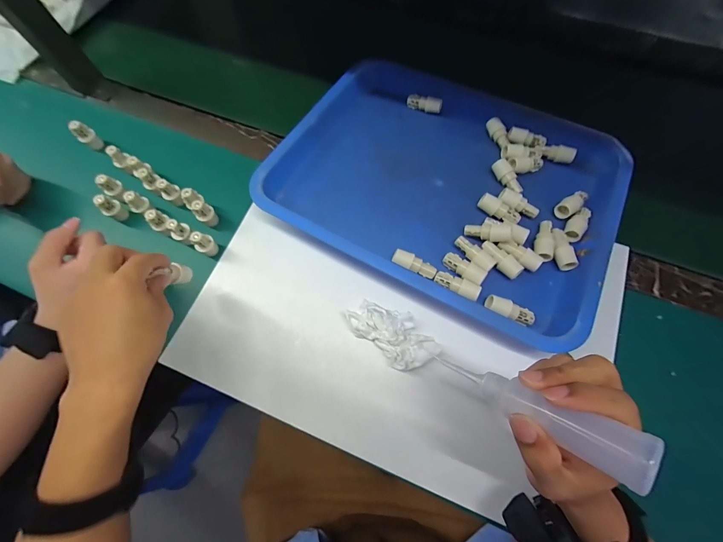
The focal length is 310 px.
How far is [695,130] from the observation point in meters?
0.547

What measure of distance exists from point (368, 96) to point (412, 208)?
206mm

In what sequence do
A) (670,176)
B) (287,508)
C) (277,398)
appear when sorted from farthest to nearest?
(670,176)
(287,508)
(277,398)

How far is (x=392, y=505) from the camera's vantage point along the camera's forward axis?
0.469m

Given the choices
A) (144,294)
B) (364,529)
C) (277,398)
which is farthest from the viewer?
(364,529)

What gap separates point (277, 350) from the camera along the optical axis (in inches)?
15.07

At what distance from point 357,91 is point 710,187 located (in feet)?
2.064

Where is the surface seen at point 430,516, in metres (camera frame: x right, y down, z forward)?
(0.104, 0.367, 0.460)

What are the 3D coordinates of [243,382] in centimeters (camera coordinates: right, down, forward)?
(-14.1, 13.4, 36.7)

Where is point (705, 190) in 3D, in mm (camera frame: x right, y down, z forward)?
(614, -144, 549)

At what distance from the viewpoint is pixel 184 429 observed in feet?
2.861

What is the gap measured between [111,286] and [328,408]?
0.243 meters

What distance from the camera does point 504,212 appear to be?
397 mm

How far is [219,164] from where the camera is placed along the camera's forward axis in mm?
468

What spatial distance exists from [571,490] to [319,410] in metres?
0.242

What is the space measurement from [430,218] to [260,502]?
0.482 m

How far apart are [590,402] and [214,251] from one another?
0.416 m

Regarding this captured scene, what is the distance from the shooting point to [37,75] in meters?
0.532

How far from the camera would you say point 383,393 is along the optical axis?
358 mm

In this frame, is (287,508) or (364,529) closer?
(364,529)

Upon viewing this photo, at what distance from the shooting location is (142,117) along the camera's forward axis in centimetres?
49.8

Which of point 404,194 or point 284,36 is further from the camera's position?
point 284,36
